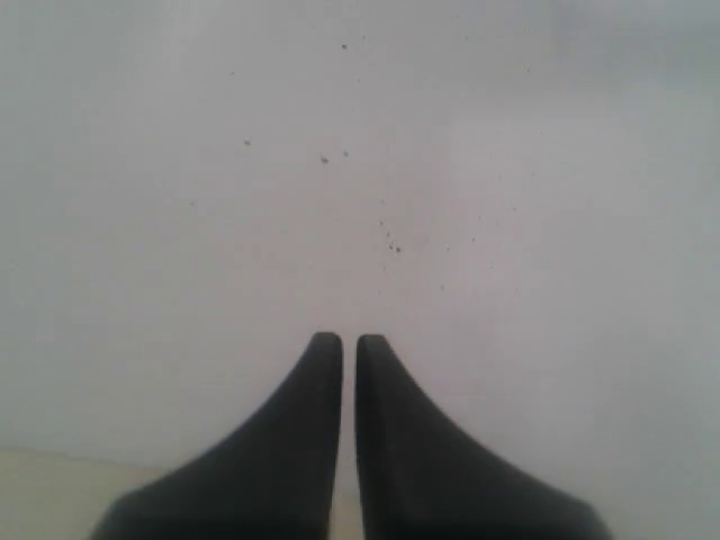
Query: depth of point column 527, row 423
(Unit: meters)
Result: Approximately 0.651 m
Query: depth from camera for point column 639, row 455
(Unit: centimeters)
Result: Approximately 65.8 cm
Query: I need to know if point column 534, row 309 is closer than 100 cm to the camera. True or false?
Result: True
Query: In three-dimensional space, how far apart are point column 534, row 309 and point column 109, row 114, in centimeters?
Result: Approximately 51.8 cm
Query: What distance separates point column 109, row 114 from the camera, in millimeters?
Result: Approximately 609 mm
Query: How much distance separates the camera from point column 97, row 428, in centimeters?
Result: Approximately 63.0 cm
